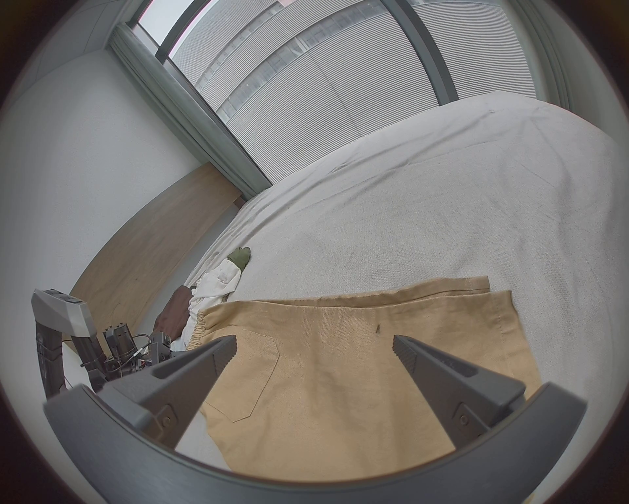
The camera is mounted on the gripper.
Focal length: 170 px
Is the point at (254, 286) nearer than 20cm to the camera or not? no
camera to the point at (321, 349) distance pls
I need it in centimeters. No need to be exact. About 18cm from the camera.
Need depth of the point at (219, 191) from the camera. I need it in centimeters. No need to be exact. Maybe 116cm.
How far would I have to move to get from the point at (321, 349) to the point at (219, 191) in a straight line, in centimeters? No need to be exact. That's roughly 135cm.
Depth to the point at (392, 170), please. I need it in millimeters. Close to 355mm.
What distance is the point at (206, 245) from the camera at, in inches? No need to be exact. 39in, roughly.
